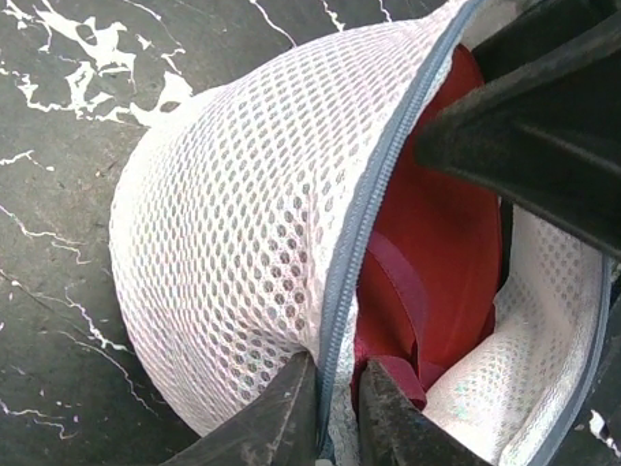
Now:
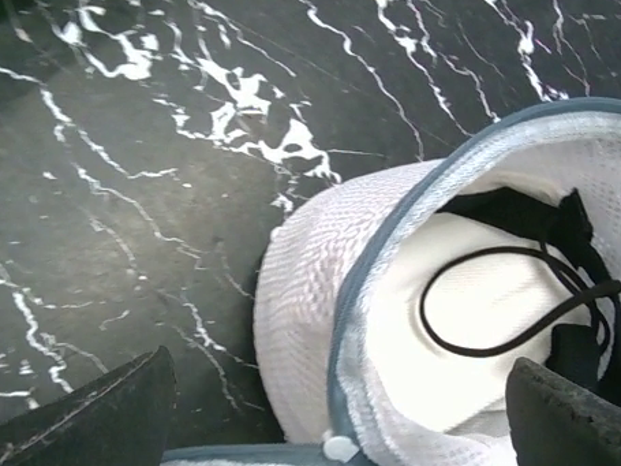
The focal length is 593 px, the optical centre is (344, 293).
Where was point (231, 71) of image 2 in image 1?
[82, 23]
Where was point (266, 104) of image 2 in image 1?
[132, 58]
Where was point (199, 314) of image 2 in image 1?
[89, 314]
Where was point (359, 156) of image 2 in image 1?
hidden
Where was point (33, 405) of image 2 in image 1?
out of view
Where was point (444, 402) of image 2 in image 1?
hidden
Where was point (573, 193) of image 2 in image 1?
hidden
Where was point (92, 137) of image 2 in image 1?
out of view
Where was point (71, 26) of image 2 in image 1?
out of view
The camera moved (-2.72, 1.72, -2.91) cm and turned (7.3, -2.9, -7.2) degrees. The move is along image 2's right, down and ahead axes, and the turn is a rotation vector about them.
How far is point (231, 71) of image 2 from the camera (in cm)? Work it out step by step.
Same point in image 1: (82, 23)
Lens distortion: small
Without the rotation = (82, 23) rotated by (-7.3, 2.9, 7.2) degrees = (158, 87)
Parallax in x = 158 − 231 = -73 px
Pixels from centre = 158 − 344 = -186 px
Depth = (focal length × move right − pixels from centre × move ahead) / parallax = (593 × (-2.72) − (-186) × (-2.91)) / (-73) = (-1612.96 − 541.26) / (-73) = -2154.22 / (-73) = 29.5 cm
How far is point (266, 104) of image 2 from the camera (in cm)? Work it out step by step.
Same point in image 1: (132, 58)
Lens distortion: small
Without the rotation = (132, 58) rotated by (-7.3, 2.9, 7.2) degrees = (198, 123)
Parallax in x = 198 − 266 = -68 px
Pixels from centre = 198 − 344 = -146 px
Depth = (focal length × move right − pixels from centre × move ahead) / parallax = (593 × (-2.72) − (-146) × (-2.91)) / (-68) = (-1612.96 − 424.86) / (-68) = -2037.82 / (-68) = 30.0 cm
